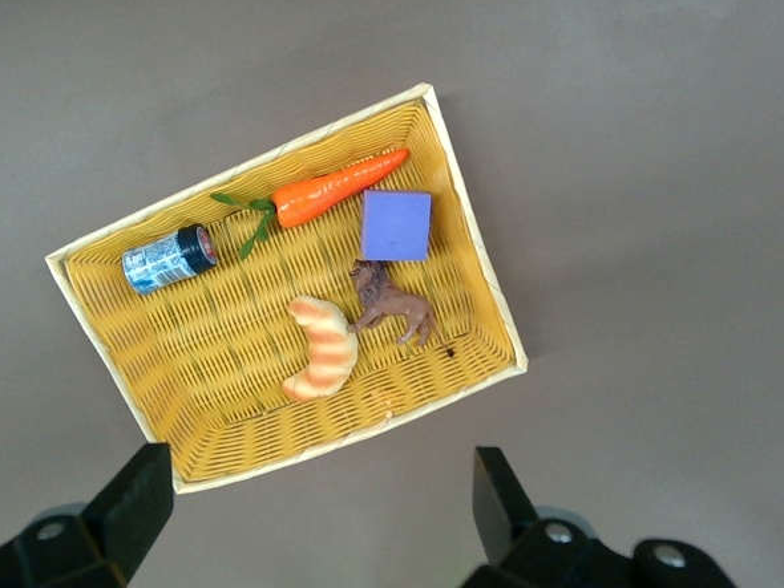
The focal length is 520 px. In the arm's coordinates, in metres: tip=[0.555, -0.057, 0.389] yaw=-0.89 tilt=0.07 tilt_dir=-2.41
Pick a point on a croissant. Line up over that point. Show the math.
Croissant: at (334, 348)
Going straight down, the gripper lands at: (346, 260)
Offset right in the image ≈ -0.014 m
Offset up in the image ≈ -0.085 m
Image right, in the arm's axes = (cos(yaw), sin(yaw)) = (cos(-0.89), sin(-0.89)) = (0.629, -0.777)
Image up, in the arm's axes = (-sin(yaw), cos(yaw)) = (0.777, 0.629)
Move = offset right * image right + offset up * image up = -0.014 * (0.629, -0.777) + (-0.085) * (0.777, 0.629) = (-0.075, -0.043) m
Target = tip + move = (0.555, -0.057) + (-0.075, -0.043) = (0.480, -0.100) m
Distance to move = sqrt((-0.075)^2 + (-0.043)^2) = 0.086 m
Lined up before the move (within 0.02 m)? 0.086 >= 0.02, so no
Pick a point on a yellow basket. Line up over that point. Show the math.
Yellow basket: at (201, 352)
Going straight down, the gripper lands at: (346, 260)
Offset right in the image ≈ -0.161 m
Offset up in the image ≈ -0.100 m
Image right, in the arm's axes = (cos(yaw), sin(yaw)) = (cos(-0.89), sin(-0.89)) = (0.629, -0.777)
Image up, in the arm's axes = (-sin(yaw), cos(yaw)) = (0.777, 0.629)
Move = offset right * image right + offset up * image up = -0.161 * (0.629, -0.777) + (-0.100) * (0.777, 0.629) = (-0.179, 0.062) m
Target = tip + move = (0.555, -0.057) + (-0.179, 0.062) = (0.376, 0.005) m
Distance to move = sqrt((-0.179)^2 + 0.062^2) = 0.189 m
Lined up before the move (within 0.02 m)? 0.189 >= 0.02, so no
